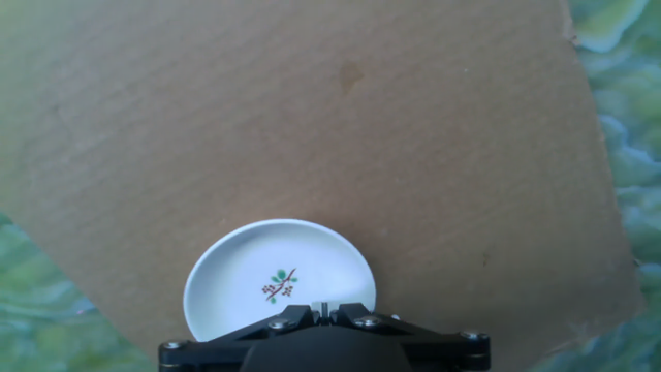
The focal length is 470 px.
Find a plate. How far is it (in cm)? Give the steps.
Pixel: (283, 262)
Opposite edges: (185, 289), (363, 257)
Size in pixels = sqrt((363 - 185)**2 + (289 - 257)**2) = 181 px
Physical size ~ 9.3 cm
Depth = focal length * physical size / size in pixels = 470 * 9.3 / 181 = 24.1 cm
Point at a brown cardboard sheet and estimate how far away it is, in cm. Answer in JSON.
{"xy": [384, 119], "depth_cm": 23.3}
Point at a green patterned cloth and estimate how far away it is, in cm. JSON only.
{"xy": [58, 337], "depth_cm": 27.5}
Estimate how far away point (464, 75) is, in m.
0.228
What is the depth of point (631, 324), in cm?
32.0
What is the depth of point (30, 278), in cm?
25.6
